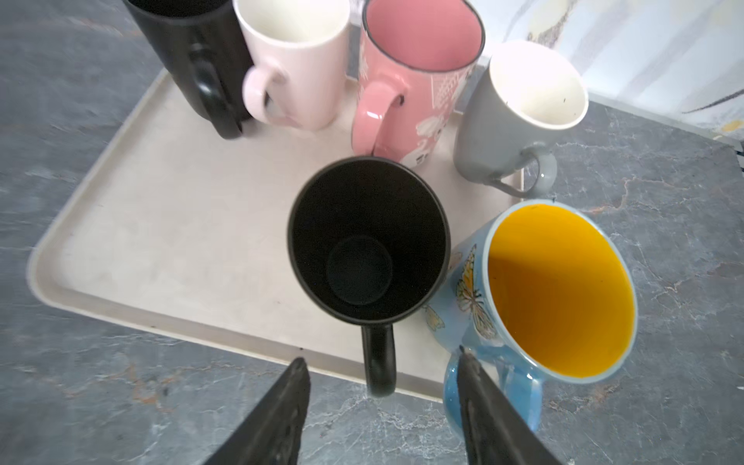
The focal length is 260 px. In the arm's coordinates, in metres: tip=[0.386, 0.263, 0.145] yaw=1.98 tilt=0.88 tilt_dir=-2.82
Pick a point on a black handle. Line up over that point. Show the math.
Black handle: pixel (378, 343)
Where the gripper would land: (370, 365)
Error right in the picture ~ 0.004 m
Error up in the picture ~ 0.009 m
Picture right, in the arm's axes = (cos(yaw), sin(yaw)) = (cos(1.98), sin(1.98)) = (-0.398, 0.917)
Picture up, in the arm's axes = (-sin(yaw), cos(yaw)) = (-0.917, -0.398)
Move = error right * picture right + error up * picture up = 0.004 * (-0.398, 0.917) + 0.009 * (-0.917, -0.398) = (-0.010, 0.000) m
New position = tip + move = (0.386, 0.263) + (-0.010, 0.000) = (0.376, 0.263) m
Distance to move = sqrt((-0.010)**2 + 0.000**2) = 0.010 m
Lined up already (within 0.02 m)? 0.010 < 0.02, so yes
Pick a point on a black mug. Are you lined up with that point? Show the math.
Black mug: pixel (368, 231)
Where the gripper would land: (370, 365)
Error right in the picture ~ 0.002 m
Error up in the picture ~ 0.093 m
Picture right, in the arm's axes = (cos(yaw), sin(yaw)) = (cos(1.98), sin(1.98)) = (-0.398, 0.917)
Picture up, in the arm's axes = (-sin(yaw), cos(yaw)) = (-0.917, -0.398)
Move = error right * picture right + error up * picture up = 0.002 * (-0.398, 0.917) + 0.093 * (-0.917, -0.398) = (-0.086, -0.035) m
New position = tip + move = (0.386, 0.263) + (-0.086, -0.035) = (0.300, 0.228) m
Distance to move = sqrt((-0.086)**2 + (-0.035)**2) = 0.093 m
Lined up (within 0.02 m)? 0.093 >= 0.02, so no
